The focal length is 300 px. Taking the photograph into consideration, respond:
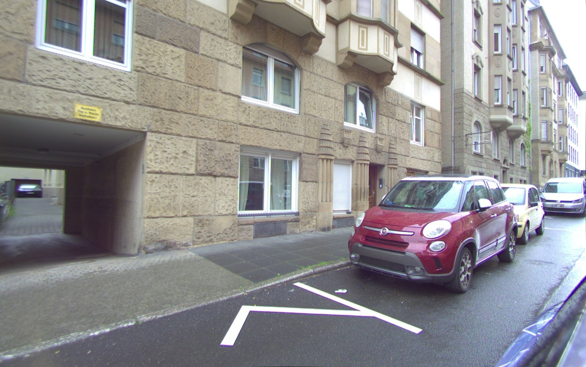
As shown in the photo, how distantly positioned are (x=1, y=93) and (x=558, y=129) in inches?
1869

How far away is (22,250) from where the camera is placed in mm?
8299

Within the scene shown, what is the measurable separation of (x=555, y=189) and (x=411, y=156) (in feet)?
33.0

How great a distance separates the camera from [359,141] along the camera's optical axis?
33.6ft

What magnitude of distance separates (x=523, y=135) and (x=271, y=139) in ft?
85.1

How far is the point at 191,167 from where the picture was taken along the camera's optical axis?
641 centimetres

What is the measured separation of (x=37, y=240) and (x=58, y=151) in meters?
3.41

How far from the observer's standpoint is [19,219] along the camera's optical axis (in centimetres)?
1621

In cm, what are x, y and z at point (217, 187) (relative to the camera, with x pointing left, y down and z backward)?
(161, 16, -681)

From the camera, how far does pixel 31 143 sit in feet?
26.4

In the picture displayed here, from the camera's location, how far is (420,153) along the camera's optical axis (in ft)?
43.1

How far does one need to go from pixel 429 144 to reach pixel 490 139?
8706 millimetres

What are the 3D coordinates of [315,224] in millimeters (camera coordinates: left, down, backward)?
(-762, 1238, -8781)

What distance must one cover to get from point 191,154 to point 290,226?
3247mm

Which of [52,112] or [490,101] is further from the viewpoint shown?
[490,101]

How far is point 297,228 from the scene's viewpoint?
8317 millimetres

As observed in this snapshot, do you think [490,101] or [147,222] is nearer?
[147,222]

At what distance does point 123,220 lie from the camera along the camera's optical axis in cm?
703

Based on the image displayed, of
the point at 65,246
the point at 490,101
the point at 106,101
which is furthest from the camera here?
the point at 490,101

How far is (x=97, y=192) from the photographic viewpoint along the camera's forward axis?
32.4ft

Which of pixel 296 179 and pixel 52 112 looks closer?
pixel 52 112

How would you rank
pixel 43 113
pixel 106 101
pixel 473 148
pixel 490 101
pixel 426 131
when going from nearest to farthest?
pixel 43 113, pixel 106 101, pixel 426 131, pixel 473 148, pixel 490 101

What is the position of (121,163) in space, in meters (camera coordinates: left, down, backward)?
(4.08, -0.38, -7.39)
